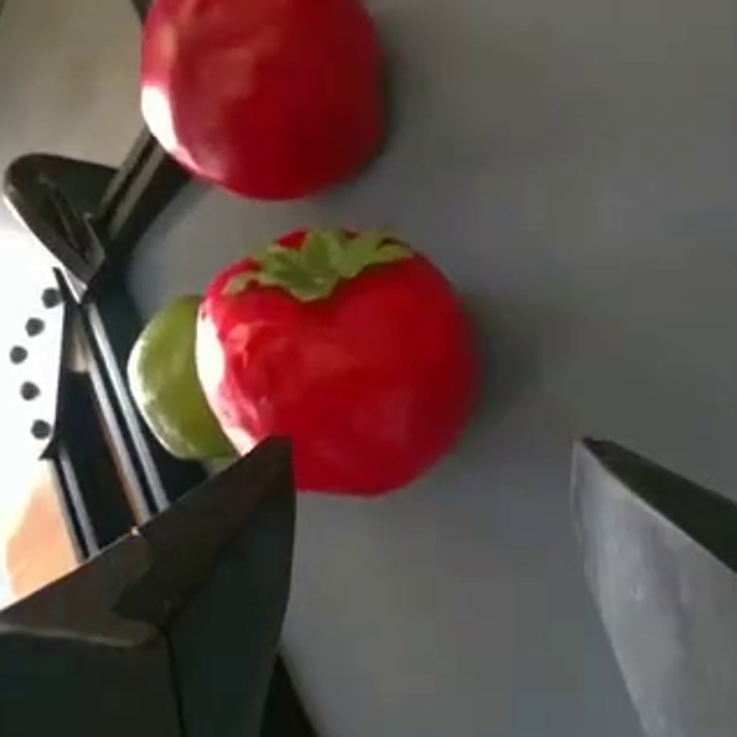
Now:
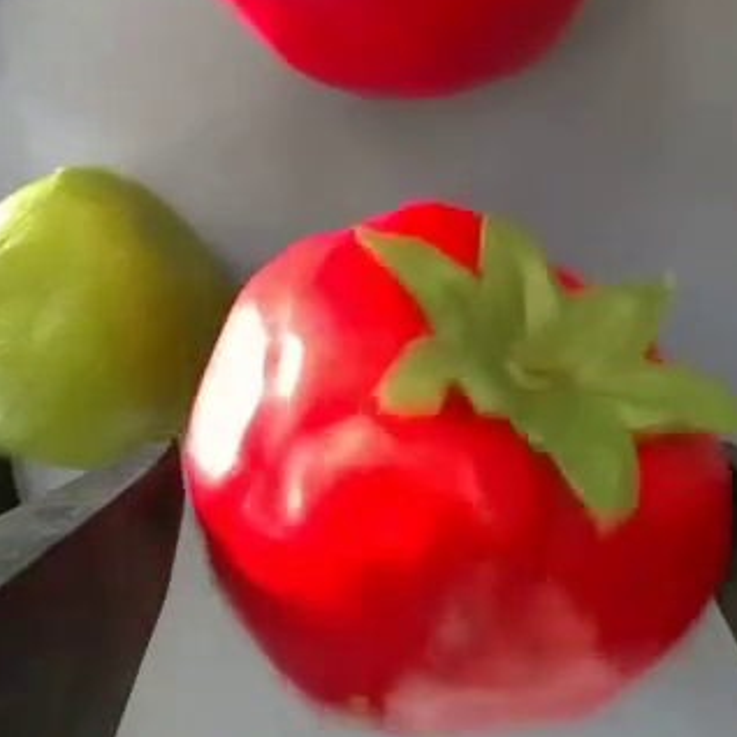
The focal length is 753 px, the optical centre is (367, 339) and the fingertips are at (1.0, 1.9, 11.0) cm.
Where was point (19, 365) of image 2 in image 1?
[166, 395]
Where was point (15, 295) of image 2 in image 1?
[159, 361]
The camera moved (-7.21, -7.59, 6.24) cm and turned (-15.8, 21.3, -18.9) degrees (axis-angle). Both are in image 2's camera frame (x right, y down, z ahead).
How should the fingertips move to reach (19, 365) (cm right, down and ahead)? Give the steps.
Same point in image 1: (166, 395)
Lens distortion: small
With the camera's turn undone = (166, 395) rotated by (15.8, -21.3, 18.9) degrees = (-166, 37)
Disparity in y = 37 − 365 = -328 px
Pixels from centre = 37 − 339 = -302 px
Depth = (focal length × move down − pixels from centre × move ahead) / disparity = (753 × (-7.59) − (-302) × 6.24) / (-328) = (-5715.27 − (-1884.48)) / (-328) = -3830.79 / (-328) = 11.7 cm
Right of the camera = (x − centre x) × depth / focal length = (19 − 367) × 11.7 / 753 = -5.4 cm
Down from the camera = (y − centre y) × depth / focal length = (365 − 339) × 11.7 / 753 = 0.4 cm
From the fingertips = (right, down, depth) − fingertips = (-5.4, 0.4, 11.7) − (1.0, 1.9, 11.0) = (-6.4, -1.5, 0.7) cm
Between the fingers? no
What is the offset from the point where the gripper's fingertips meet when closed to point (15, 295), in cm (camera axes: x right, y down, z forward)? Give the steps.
Same point in image 1: (159, 361)
Lens distortion: small
With the camera's turn undone = (159, 361) rotated by (15.8, -21.3, 18.9) degrees = (-167, -10)
Disparity in y = -10 − 295 = -305 px
Pixels from centre = -10 − 339 = -349 px
Depth = (focal length × move down − pixels from centre × move ahead) / disparity = (753 × (-7.59) − (-349) × 6.24) / (-305) = (-5715.27 − (-2177.76)) / (-305) = -3537.51 / (-305) = 11.6 cm
Right of the camera = (x − centre x) × depth / focal length = (15 − 367) × 11.6 / 753 = -5.4 cm
Down from the camera = (y − centre y) × depth / focal length = (295 − 339) × 11.6 / 753 = -0.7 cm
From the fingertips = (right, down, depth) − fingertips = (-5.4, -0.7, 11.6) − (1.0, 1.9, 11.0) = (-6.4, -2.6, 0.6) cm
Between the fingers? no
